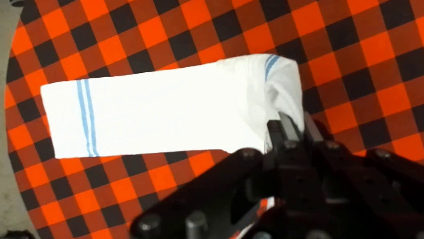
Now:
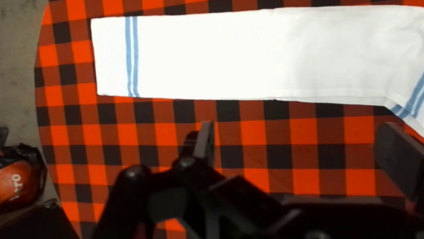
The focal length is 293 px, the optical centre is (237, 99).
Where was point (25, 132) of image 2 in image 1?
[10, 217]
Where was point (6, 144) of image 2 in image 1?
out of view
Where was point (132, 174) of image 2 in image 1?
on the gripper
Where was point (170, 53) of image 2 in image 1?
[144, 101]
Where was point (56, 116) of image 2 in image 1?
[45, 195]
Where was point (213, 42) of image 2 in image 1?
[184, 79]
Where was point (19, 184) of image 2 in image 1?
out of view
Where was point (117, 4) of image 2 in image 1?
[79, 68]
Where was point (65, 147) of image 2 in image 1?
[62, 224]
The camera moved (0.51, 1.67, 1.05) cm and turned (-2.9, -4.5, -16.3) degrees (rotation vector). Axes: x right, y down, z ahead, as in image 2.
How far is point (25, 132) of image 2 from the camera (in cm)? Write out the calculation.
In image 1: (10, 217)
Lens distortion: small
Corrected for the turn = (10, 217) rotated by (2.9, 4.5, 16.3) degrees = (27, 134)
Parallax in x = 27 - 25 = 2 px, too small to triangulate
Depth by eye ≈ 166.3 cm
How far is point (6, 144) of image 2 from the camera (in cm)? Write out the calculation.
In image 1: out of view, so can't triangulate
Depth by eye ≈ 171.8 cm
